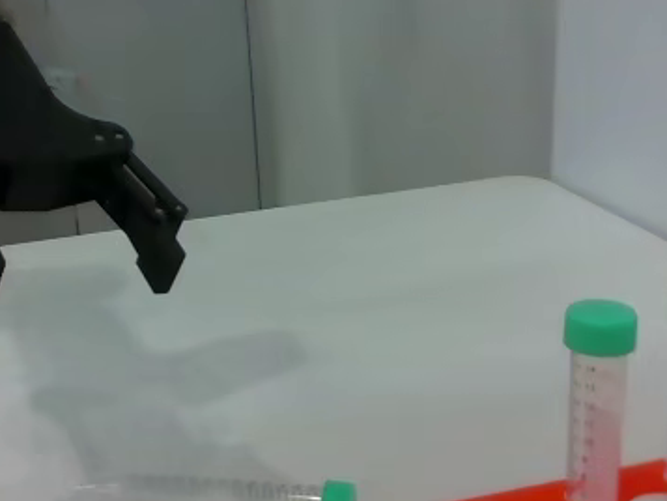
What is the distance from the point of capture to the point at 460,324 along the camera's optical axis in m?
0.694

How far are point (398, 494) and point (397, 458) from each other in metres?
0.030

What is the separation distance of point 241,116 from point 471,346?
1084mm

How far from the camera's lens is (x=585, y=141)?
2.925 feet

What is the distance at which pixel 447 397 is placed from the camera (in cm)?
60.9

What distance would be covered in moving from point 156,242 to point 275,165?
1235 millimetres

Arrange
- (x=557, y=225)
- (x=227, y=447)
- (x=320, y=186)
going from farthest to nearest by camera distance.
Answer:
(x=320, y=186) → (x=557, y=225) → (x=227, y=447)

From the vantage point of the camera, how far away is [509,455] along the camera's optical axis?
0.553m

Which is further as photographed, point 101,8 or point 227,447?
point 101,8

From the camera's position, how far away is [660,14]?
77.7 centimetres

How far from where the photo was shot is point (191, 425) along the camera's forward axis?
1.931ft

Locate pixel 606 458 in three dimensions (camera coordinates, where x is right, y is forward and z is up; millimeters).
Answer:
(93, 399, -72)

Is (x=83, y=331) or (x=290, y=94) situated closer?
(x=83, y=331)

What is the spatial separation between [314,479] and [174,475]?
0.223 feet

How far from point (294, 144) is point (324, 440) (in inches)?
40.41

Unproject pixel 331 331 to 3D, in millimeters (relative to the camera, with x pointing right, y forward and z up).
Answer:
(-1, 688, -50)

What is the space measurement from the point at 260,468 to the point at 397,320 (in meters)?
0.183

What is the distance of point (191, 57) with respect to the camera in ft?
5.375

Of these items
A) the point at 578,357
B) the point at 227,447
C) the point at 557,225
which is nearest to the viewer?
the point at 578,357

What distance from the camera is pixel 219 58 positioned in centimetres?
165.0

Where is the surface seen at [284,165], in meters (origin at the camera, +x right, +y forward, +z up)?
(-0.070, 1.628, 0.123)

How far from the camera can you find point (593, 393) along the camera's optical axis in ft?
1.275

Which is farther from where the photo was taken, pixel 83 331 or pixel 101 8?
pixel 101 8
